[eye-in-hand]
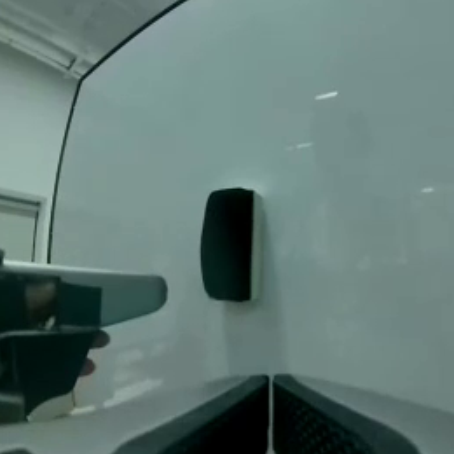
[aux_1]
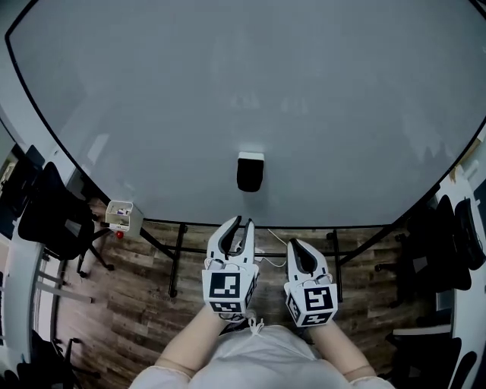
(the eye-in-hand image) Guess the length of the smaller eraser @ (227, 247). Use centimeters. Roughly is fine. 11 cm
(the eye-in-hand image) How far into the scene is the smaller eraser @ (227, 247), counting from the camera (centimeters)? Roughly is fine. 25 cm
